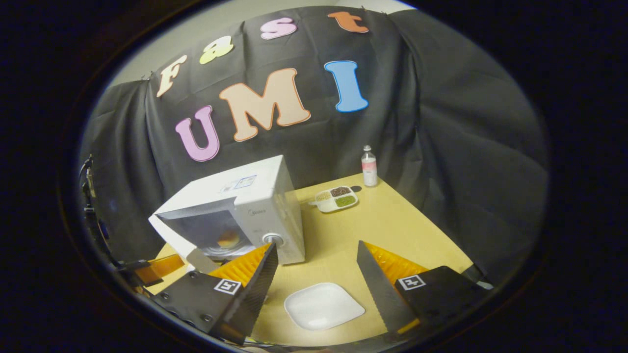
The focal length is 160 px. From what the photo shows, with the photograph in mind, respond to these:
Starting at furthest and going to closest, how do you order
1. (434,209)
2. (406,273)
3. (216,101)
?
(434,209), (216,101), (406,273)

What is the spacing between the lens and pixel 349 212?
20.80 inches

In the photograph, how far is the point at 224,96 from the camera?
52.9cm

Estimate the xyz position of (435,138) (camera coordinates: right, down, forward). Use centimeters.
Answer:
(62.4, -24.6, 60.4)

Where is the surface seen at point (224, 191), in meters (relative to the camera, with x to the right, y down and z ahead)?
(-0.206, 0.027, 0.319)

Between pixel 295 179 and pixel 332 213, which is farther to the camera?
pixel 295 179

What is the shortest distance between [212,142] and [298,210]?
0.559 m

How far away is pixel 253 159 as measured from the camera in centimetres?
69.3

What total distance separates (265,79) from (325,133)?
39.2 centimetres

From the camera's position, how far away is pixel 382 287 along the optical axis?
0.231 ft

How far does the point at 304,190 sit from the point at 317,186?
6.7cm

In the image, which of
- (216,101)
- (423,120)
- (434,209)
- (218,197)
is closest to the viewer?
(218,197)

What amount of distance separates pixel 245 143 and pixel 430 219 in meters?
1.207

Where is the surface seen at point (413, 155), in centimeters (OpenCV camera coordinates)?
(56.2, -16.3, 75.0)

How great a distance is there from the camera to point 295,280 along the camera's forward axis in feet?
1.033

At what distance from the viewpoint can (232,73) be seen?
1.585 feet

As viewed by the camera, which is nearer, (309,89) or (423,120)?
(309,89)

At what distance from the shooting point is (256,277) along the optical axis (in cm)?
7.9

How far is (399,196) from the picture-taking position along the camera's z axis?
1.740ft

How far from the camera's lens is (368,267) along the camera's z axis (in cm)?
10.5

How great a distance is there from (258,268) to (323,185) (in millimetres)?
679

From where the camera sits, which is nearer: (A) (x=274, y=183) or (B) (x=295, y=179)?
(A) (x=274, y=183)

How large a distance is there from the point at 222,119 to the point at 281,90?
0.309 meters
